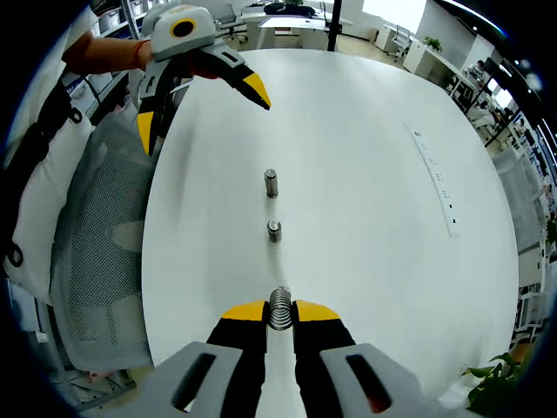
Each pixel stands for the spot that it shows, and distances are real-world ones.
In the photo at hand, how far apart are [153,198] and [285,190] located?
23.1 cm

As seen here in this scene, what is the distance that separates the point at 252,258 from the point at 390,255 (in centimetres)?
20.3

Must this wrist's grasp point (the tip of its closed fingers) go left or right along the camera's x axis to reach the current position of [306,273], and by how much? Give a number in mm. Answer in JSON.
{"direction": "right", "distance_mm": 29}

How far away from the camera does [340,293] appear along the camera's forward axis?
8.78 inches

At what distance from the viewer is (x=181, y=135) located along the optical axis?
315 mm

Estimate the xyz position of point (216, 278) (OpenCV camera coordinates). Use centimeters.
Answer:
(-8.8, 8.4, 22.8)

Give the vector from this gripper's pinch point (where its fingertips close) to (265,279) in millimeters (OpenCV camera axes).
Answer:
(-26, 20, 104)

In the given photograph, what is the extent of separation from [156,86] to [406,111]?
0.568 m

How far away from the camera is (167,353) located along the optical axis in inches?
7.18

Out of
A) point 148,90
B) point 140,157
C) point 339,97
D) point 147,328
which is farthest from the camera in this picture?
point 339,97

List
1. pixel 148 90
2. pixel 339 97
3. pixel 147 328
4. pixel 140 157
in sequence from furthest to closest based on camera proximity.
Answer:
pixel 339 97, pixel 140 157, pixel 147 328, pixel 148 90

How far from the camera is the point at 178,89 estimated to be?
0.664 metres

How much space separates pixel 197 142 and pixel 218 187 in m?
0.121

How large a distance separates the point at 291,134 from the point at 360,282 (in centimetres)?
27.0

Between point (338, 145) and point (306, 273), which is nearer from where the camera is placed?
point (306, 273)

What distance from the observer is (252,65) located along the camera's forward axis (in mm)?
418

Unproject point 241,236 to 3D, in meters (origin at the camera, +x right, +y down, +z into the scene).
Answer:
(-0.055, 0.028, 0.248)

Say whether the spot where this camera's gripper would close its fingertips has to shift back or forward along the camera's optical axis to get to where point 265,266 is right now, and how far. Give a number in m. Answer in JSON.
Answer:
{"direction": "forward", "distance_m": 0.110}

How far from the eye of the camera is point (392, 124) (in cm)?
33.7

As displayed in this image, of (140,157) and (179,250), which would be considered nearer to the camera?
(179,250)

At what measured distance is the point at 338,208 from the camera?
264 mm

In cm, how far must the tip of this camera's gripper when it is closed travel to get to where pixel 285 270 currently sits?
10.9

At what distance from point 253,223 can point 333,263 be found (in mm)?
123

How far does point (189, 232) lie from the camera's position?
0.249 m

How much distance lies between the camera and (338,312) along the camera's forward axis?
0.215m

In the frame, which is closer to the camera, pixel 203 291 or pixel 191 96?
pixel 203 291

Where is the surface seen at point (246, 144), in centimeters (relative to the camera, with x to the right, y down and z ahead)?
(-6.1, -12.5, 30.2)
